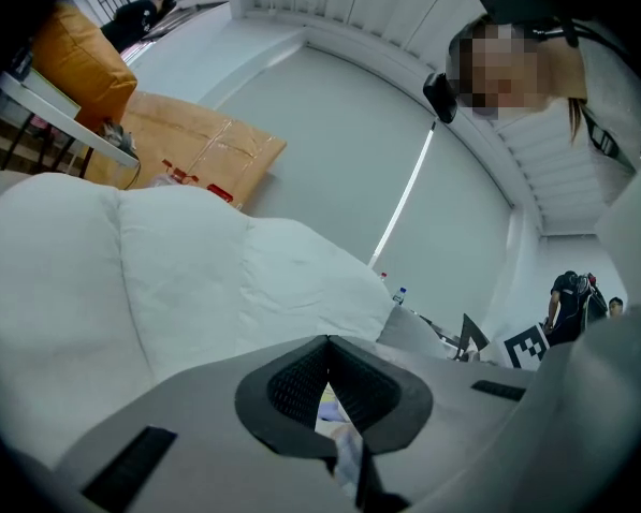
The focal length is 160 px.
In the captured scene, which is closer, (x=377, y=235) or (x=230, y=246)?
(x=230, y=246)

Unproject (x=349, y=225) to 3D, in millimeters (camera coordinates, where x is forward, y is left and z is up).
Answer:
(1217, -222, 236)

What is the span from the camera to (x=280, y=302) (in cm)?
31.2

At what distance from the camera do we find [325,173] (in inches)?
46.49

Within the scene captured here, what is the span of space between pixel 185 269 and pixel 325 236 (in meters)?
1.036

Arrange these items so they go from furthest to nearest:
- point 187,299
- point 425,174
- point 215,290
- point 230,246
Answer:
1. point 425,174
2. point 230,246
3. point 215,290
4. point 187,299

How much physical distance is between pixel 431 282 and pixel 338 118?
5.726 feet

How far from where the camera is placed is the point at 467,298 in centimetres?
143.4

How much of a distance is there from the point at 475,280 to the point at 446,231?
783 millimetres

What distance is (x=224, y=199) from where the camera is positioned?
0.597 meters

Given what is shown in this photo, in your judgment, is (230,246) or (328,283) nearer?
(230,246)

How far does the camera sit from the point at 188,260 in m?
0.209

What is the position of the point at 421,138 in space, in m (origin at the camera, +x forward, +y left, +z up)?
(1.308, -1.051, 1.246)

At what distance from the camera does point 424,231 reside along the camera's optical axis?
1.319 meters

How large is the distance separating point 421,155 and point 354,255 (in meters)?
1.266

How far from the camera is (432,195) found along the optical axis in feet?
4.351

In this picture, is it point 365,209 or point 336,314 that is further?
point 365,209

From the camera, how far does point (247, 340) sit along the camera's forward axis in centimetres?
26.7

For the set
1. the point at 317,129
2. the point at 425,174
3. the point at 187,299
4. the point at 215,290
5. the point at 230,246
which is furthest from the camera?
the point at 425,174

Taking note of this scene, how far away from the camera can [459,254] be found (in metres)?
1.391

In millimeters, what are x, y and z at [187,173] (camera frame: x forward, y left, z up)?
(787, 835, 518)

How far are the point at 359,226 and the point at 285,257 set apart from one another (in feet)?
3.217

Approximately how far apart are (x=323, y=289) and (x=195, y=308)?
0.268m
